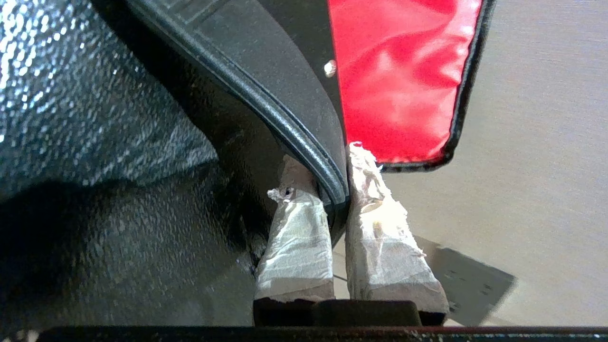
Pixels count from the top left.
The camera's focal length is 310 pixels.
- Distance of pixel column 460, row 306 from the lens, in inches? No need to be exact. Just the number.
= 17
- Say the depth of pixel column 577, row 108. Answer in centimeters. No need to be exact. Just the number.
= 22
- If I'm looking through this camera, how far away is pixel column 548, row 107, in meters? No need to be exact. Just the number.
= 0.23
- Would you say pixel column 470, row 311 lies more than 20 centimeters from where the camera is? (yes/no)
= Yes.
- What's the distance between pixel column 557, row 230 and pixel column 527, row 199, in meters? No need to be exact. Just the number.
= 0.04
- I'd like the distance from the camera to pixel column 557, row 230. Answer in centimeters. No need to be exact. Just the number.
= 28
